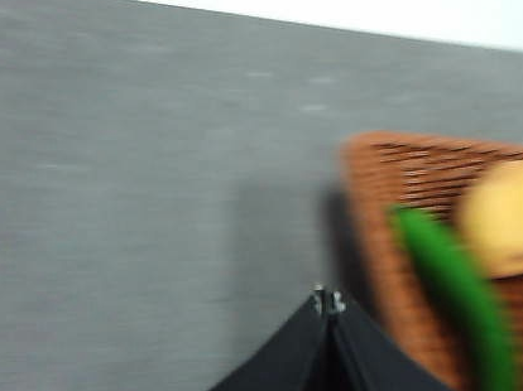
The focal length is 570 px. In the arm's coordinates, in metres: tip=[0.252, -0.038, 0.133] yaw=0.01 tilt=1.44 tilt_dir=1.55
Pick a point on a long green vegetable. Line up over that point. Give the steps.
Long green vegetable: pixel (466, 310)
Spot straight below the gripper: below the image
Error right in the image: about 0.084 m
Error up in the image: about 0.112 m
Image right, in the arm's axes = (cos(yaw), sin(yaw)) = (cos(0.01), sin(0.01)) = (1.000, 0.010)
Image up, in the arm's axes = (-sin(yaw), cos(yaw)) = (-0.010, 1.000)
Move = error right * image right + error up * image up = 0.084 * (1.000, 0.010) + 0.112 * (-0.010, 1.000) = (0.083, 0.113) m
Goal = tip + move = (0.252, -0.038) + (0.083, 0.113) = (0.335, 0.075) m
Length of the move = sqrt(0.083^2 + 0.113^2) = 0.140 m
Lined up already (within 0.02 m)? 0.140 >= 0.02, so no
